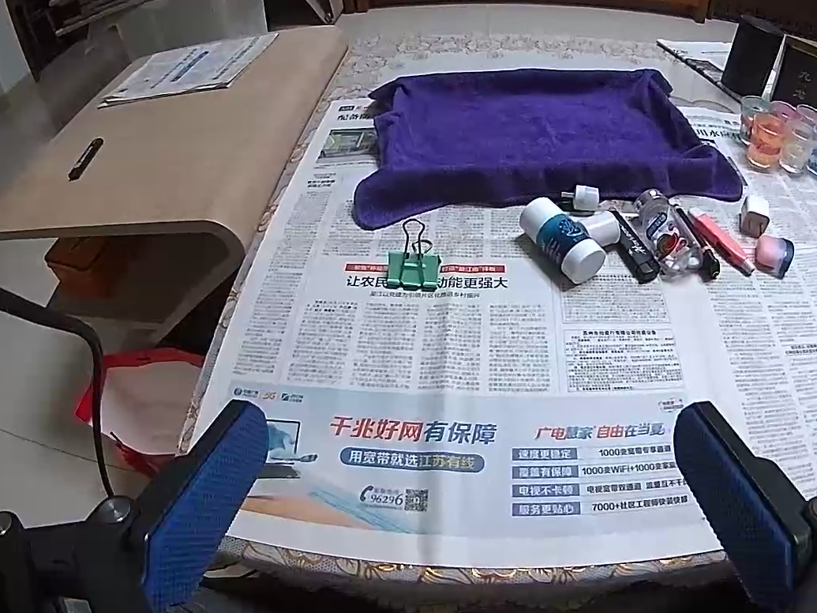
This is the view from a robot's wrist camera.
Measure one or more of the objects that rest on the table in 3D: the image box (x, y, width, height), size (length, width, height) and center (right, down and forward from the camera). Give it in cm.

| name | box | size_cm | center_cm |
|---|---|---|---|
| clear plastic bottle | [636, 190, 66, 86] | [7.5, 3.7, 3.2] | [21.4, -5.9, 36.7] |

